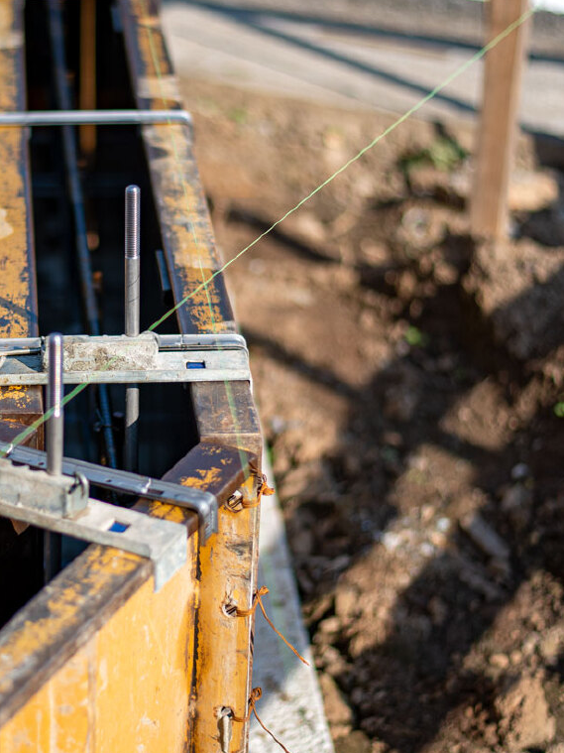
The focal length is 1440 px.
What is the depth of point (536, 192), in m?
6.254
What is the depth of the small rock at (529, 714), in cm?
381.6
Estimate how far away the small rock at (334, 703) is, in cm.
395.7
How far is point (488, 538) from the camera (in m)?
4.539
